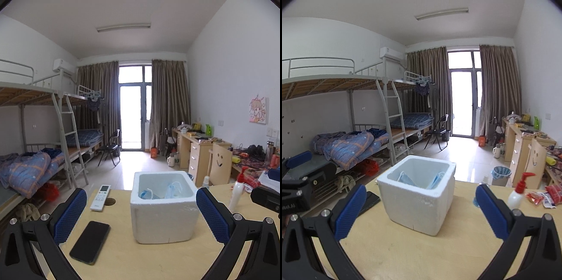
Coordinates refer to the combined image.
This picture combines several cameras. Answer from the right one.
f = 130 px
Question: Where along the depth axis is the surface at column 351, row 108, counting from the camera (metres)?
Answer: Approximately 2.339 m.

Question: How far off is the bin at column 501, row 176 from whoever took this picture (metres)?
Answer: It's about 1.319 m away.

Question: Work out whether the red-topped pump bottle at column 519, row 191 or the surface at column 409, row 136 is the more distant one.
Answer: The surface at column 409, row 136, I'd say.

